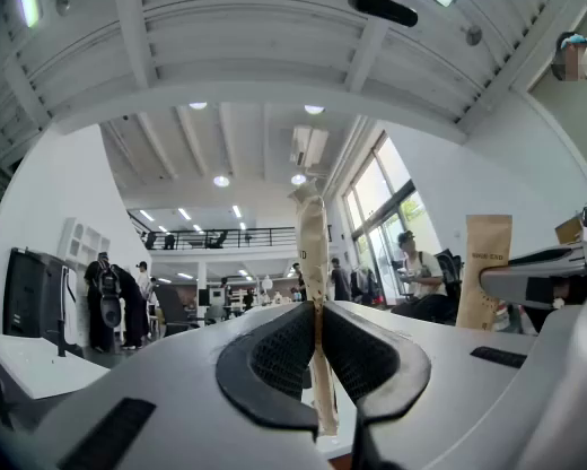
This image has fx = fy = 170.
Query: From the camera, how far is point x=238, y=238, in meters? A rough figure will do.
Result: Close to 6.5 meters.
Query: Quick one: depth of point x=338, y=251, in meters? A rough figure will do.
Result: I'd say 6.6 meters.
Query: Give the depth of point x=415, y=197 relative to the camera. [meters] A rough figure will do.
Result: About 3.1 meters.
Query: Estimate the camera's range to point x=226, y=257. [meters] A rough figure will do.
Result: About 6.1 meters.
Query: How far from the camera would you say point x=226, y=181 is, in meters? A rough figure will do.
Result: It's roughly 5.7 meters from the lens.
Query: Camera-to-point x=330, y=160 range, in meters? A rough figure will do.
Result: It's roughly 5.9 meters from the lens.
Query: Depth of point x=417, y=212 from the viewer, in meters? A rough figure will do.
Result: 3.1 meters, roughly.
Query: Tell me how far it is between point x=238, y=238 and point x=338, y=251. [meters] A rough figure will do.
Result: Best guess: 3.9 meters.
